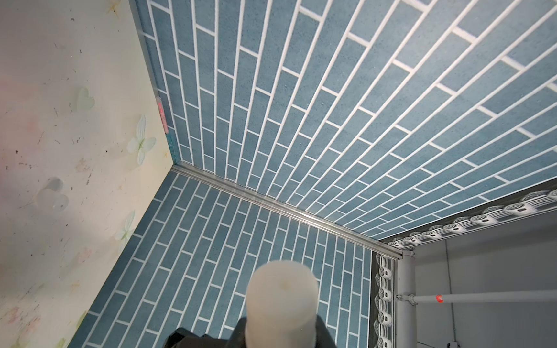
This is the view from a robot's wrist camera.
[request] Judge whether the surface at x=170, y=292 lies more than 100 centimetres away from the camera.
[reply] No.
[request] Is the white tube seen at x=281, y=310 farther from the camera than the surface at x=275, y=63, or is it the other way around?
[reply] surface at x=275, y=63
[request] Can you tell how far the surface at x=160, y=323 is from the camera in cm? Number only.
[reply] 57.3
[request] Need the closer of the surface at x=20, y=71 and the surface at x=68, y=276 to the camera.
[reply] surface at x=20, y=71
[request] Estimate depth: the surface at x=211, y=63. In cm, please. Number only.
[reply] 46.2
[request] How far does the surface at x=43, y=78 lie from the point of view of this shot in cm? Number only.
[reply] 27.8
